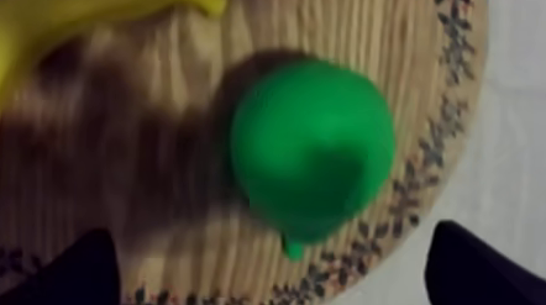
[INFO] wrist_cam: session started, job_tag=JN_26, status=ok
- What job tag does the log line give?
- JN_26
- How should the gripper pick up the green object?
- Close the fingers gently around its widest part so it doesn't roll or slip away.
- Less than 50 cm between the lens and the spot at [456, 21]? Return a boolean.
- True
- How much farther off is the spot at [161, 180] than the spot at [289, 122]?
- 4.7 cm
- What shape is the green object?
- It is rounded and narrows toward a small stem.
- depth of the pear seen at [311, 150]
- 18.0 cm
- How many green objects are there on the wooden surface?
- There is one green object.
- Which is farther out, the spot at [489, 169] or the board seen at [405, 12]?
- The spot at [489, 169]
